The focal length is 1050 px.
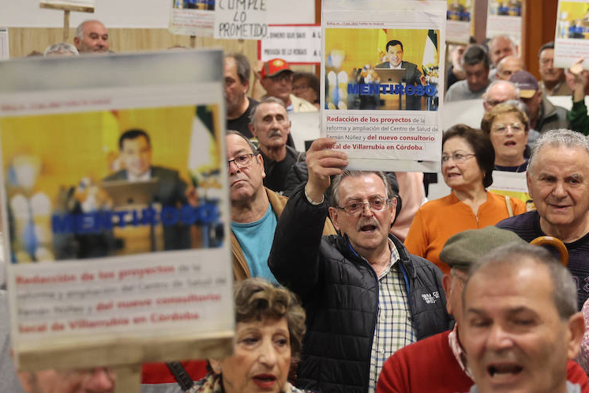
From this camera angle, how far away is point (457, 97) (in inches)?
320

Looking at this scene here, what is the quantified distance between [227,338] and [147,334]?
12 centimetres

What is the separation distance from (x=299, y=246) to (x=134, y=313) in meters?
1.59

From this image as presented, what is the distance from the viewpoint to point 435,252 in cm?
427

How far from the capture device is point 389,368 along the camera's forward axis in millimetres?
2600

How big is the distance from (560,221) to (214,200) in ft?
7.41

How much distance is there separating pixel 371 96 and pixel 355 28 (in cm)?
22

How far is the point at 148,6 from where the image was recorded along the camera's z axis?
10960mm

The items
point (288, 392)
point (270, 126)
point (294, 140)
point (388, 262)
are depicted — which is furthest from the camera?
point (294, 140)

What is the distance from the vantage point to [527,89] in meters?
7.10

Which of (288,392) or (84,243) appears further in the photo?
(288,392)

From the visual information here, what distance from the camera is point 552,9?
11.2 metres

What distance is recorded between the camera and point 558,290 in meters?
1.97

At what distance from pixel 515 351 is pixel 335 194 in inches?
66.8

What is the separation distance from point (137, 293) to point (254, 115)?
400 cm

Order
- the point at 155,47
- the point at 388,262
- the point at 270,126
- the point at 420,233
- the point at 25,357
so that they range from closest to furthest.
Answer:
the point at 25,357, the point at 388,262, the point at 420,233, the point at 270,126, the point at 155,47

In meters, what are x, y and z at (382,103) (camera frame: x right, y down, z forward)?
(0.29, -0.30, 3.42)

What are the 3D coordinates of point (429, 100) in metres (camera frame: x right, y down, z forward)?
(0.44, -0.31, 3.42)

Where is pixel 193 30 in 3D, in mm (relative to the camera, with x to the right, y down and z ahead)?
(-728, -1204, 7742)

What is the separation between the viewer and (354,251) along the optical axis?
11.1ft

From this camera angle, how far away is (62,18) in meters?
11.1

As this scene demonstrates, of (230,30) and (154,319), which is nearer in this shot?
(154,319)

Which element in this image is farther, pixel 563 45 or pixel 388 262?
pixel 563 45
